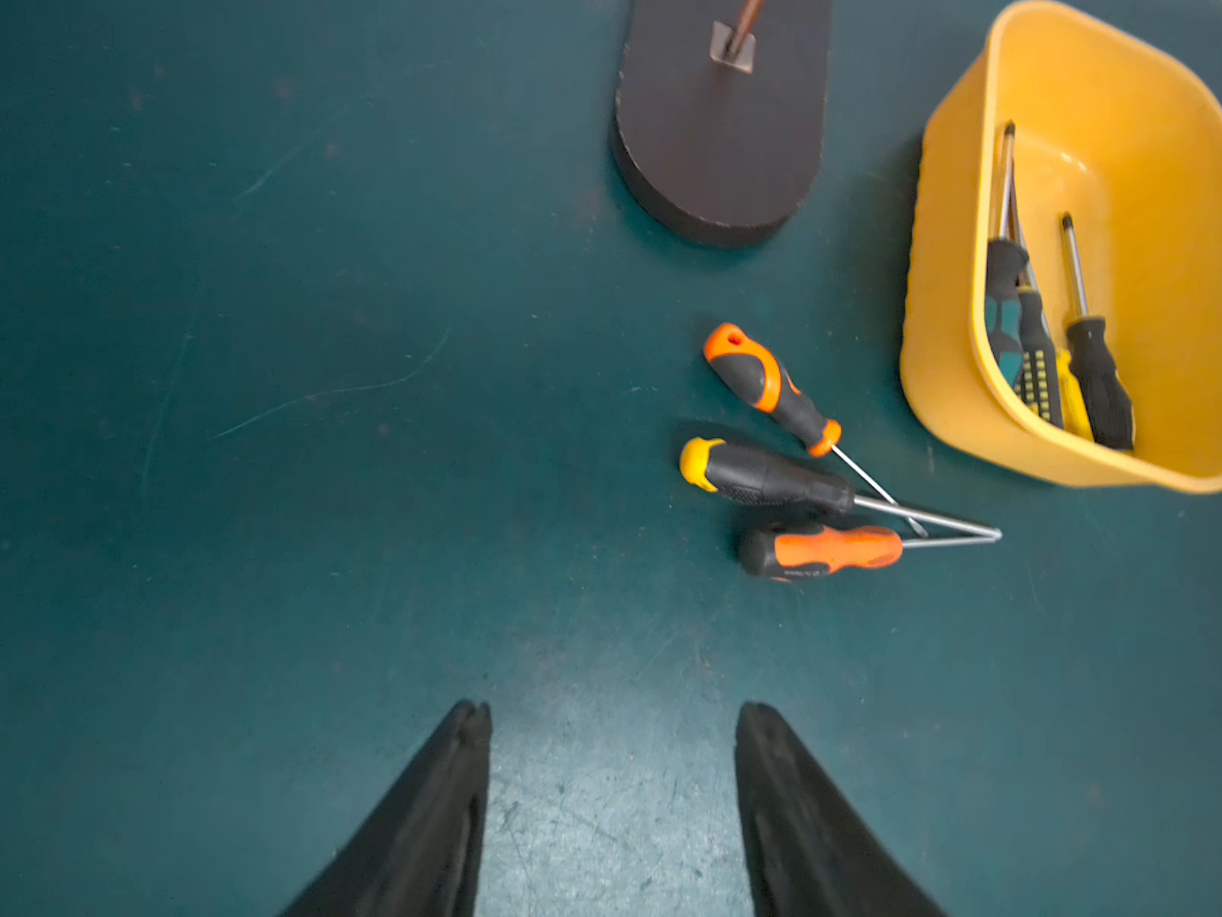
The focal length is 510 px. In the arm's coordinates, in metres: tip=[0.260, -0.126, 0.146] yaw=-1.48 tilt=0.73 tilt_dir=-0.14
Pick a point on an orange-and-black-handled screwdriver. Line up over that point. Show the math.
Orange-and-black-handled screwdriver: at (783, 552)
Going straight down, the gripper lands at: (556, 648)
Offset right in the picture ≈ 0.098 m
Offset up in the picture ≈ 0.038 m
Picture right, in the arm's axes = (cos(yaw), sin(yaw)) = (cos(-1.48), sin(-1.48)) = (0.091, -0.996)
Picture up, in the arm's axes = (-sin(yaw), cos(yaw)) = (0.996, 0.091)
Move = offset right × picture right + offset up × picture up = 0.098 × (0.091, -0.996) + 0.038 × (0.996, 0.091) = (0.047, -0.094) m
New position = tip + move = (0.260, -0.126) + (0.047, -0.094) = (0.307, -0.220) m
Distance to move = √(0.047² + (-0.094)²) = 0.105 m
Already lined up (within 0.02 m)? 0.105 ≥ 0.02, so no
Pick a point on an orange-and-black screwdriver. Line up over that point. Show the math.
Orange-and-black screwdriver: at (741, 361)
Going straight down, the gripper lands at: (556, 648)
Offset right in the picture ≈ 0.085 m
Offset up in the picture ≈ 0.124 m
Picture right, in the arm's axes = (cos(yaw), sin(yaw)) = (cos(-1.48), sin(-1.48)) = (0.091, -0.996)
Picture up, in the arm's axes = (-sin(yaw), cos(yaw)) = (0.996, 0.091)
Move = offset right × picture right + offset up × picture up = 0.085 × (0.091, -0.996) + 0.124 × (0.996, 0.091) = (0.131, -0.073) m
New position = tip + move = (0.260, -0.126) + (0.131, -0.073) = (0.391, -0.199) m
Distance to move = √(0.131² + (-0.073)²) = 0.150 m
Already lined up (within 0.02 m)? 0.150 ≥ 0.02, so no
